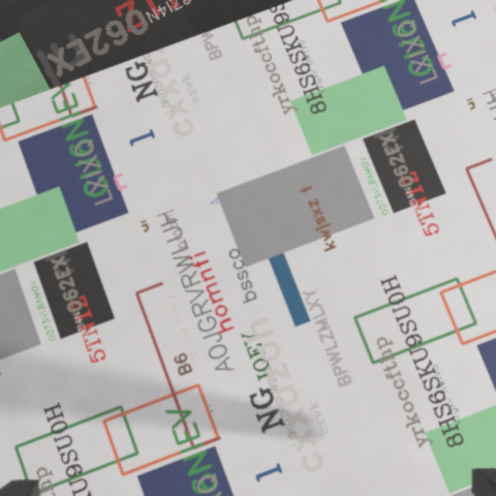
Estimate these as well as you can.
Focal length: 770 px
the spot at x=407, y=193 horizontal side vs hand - right
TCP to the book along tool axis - 24mm
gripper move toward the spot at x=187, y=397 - left 12mm, up 11mm, forward 19mm
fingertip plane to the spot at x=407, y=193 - 27mm
